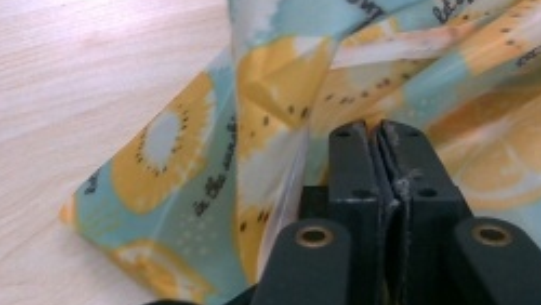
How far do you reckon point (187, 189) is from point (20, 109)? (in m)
about 0.094 meters
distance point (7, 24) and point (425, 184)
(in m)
about 0.211 meters
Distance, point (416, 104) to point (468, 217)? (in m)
about 0.047 meters
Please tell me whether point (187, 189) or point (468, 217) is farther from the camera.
point (187, 189)
